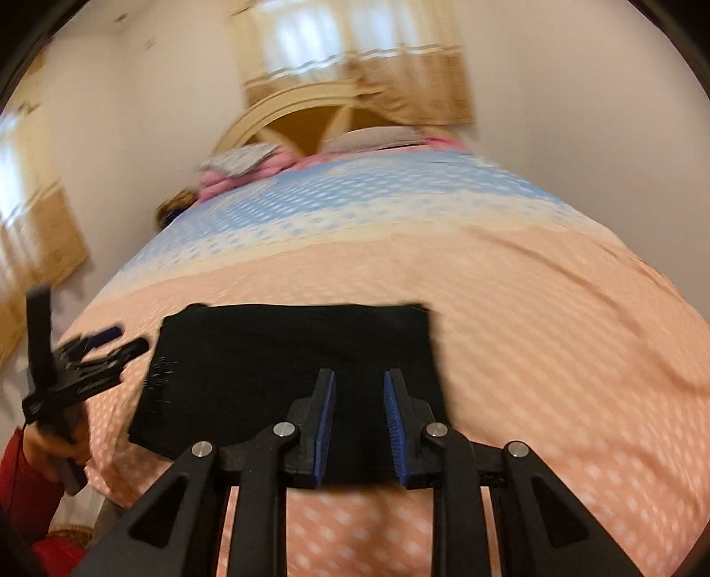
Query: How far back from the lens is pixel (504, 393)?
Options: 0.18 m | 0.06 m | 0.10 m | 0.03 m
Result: 0.18 m
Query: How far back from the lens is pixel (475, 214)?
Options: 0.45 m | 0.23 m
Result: 0.45 m
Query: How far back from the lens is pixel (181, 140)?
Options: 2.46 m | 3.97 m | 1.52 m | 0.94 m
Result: 1.52 m
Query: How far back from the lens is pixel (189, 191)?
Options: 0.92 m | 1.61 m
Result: 1.61 m
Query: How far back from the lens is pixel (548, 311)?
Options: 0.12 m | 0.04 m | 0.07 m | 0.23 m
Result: 0.23 m
